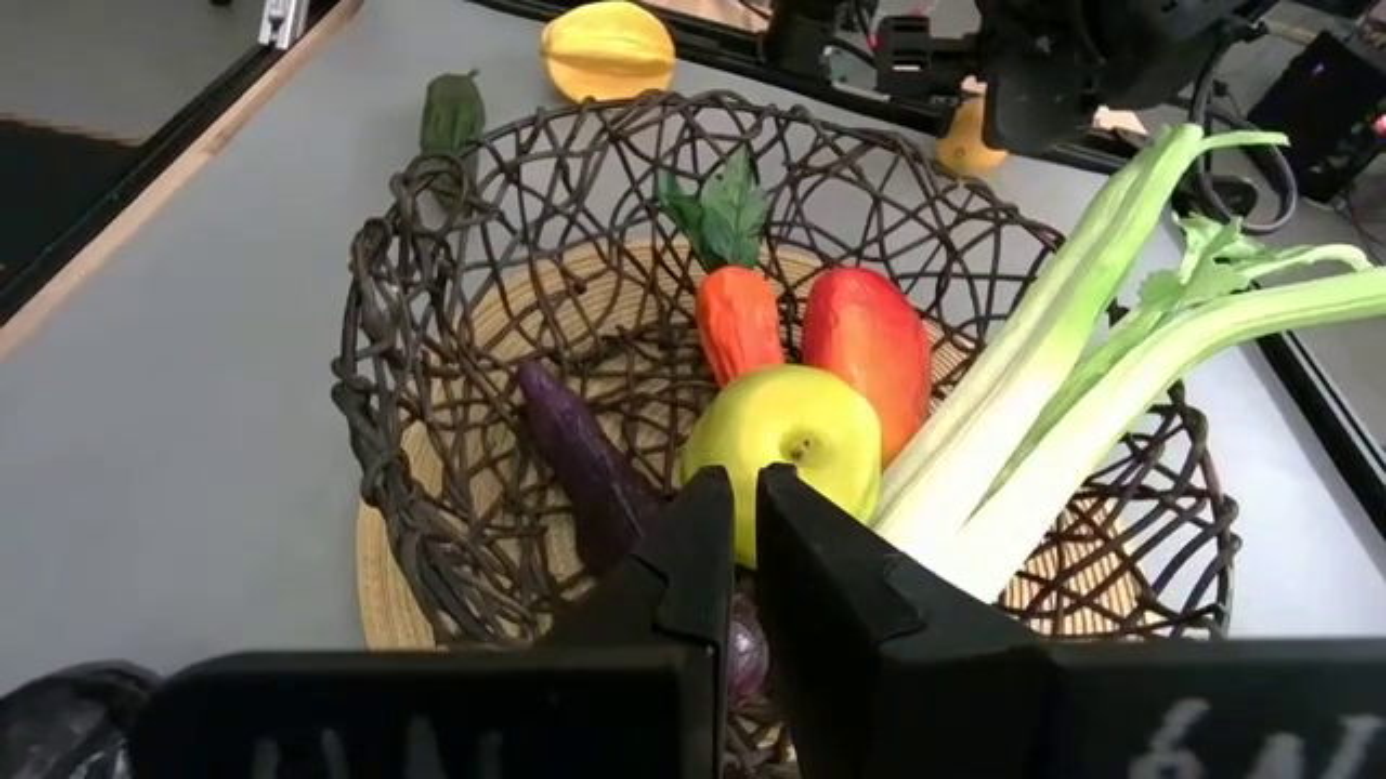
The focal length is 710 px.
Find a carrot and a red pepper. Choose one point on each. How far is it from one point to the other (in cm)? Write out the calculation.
Carrot: at (737, 321), depth ≈ 32.8 cm
Red pepper: at (871, 345), depth ≈ 31.0 cm
Difference in the image plane ≈ 5.9 cm
Depth difference = 32.8 - 31.0 = 1.8 cm
Distance = √(difference in the image plane² + depth difference²) = √(5.9² + 1.8²) = 6.2 cm
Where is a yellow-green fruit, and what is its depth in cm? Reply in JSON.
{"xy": [785, 442], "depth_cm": 24.1}
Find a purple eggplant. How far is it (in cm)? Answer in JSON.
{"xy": [577, 453], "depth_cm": 28.4}
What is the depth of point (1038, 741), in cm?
3.6
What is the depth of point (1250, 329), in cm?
26.0
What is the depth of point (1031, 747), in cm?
3.7
